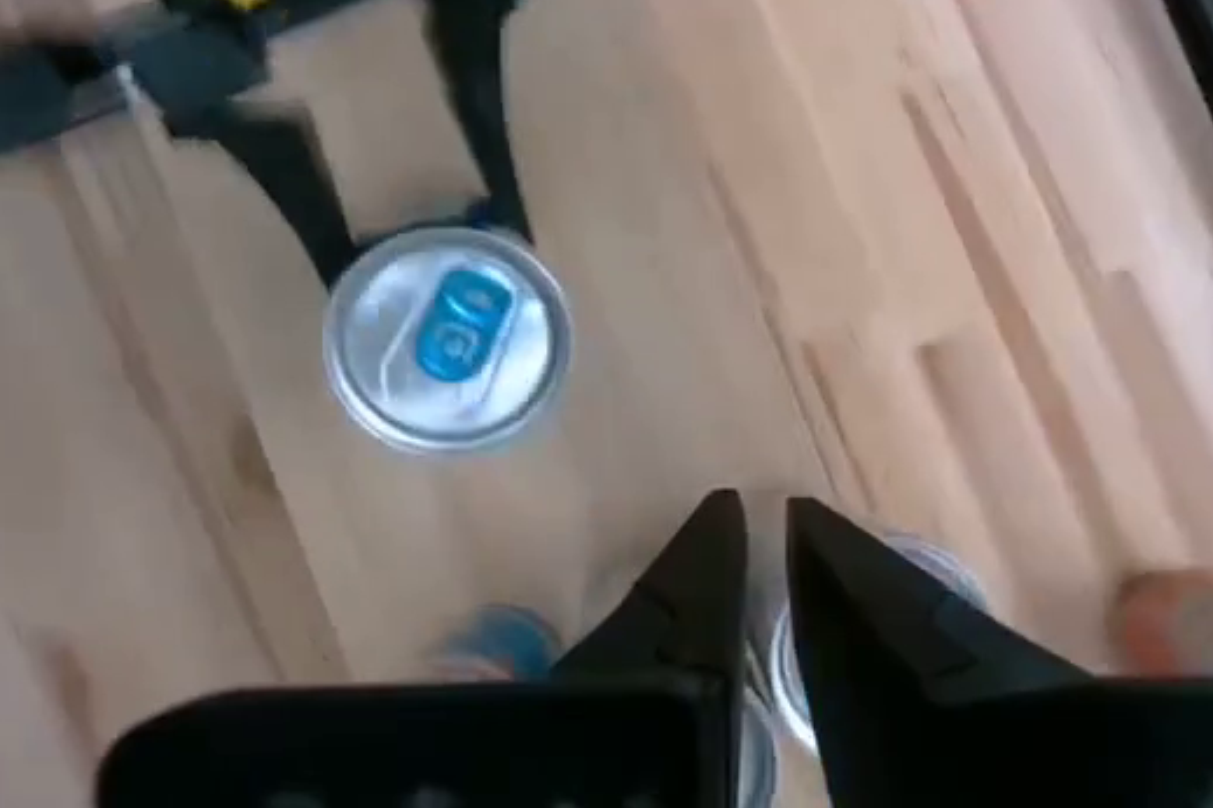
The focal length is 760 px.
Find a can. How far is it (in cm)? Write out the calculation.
Position in the image: (449, 318)
Edges: (447, 227), (447, 451)
Apparent span = 451 - 227 = 224 px
Real span ≈ 4.8 cm
Depth = focal length * real span / apparent span = 760 * 4.8 / 224 = 16.3 cm
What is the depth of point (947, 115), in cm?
35.5
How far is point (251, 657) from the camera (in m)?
0.33
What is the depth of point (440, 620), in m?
0.29
